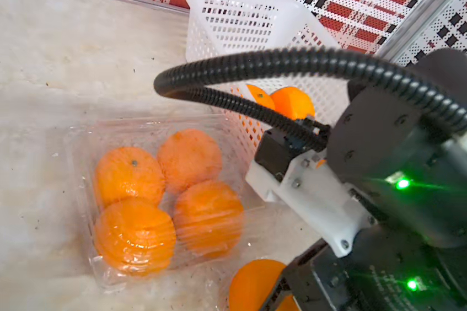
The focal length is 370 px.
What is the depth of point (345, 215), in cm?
23.1
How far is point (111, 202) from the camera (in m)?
0.350
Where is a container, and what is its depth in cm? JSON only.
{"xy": [95, 139], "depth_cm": 44.2}
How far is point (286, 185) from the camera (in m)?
0.250
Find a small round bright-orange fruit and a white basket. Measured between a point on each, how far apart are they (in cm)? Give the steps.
Small round bright-orange fruit: pixel (191, 157), depth ≈ 39.8 cm
White basket: pixel (239, 19), depth ≈ 63.1 cm
Offset in the image plane ≈ 21.8 cm
Depth offset = 63.1 - 39.8 = 23.3 cm
Distance = √(offset in the image plane² + depth offset²) = √(21.8² + 23.3²) = 31.9 cm
